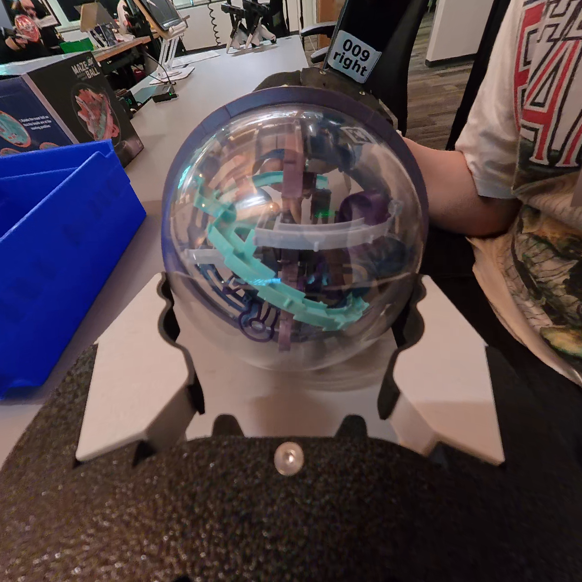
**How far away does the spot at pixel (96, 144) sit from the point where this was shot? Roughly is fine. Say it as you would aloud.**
thirty-one centimetres

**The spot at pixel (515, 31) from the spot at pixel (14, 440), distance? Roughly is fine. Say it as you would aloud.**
fifty-six centimetres

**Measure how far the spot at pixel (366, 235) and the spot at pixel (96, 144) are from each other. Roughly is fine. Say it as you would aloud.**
thirty-eight centimetres

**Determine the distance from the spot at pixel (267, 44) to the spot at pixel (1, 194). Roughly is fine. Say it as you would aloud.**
one hundred fifty-three centimetres

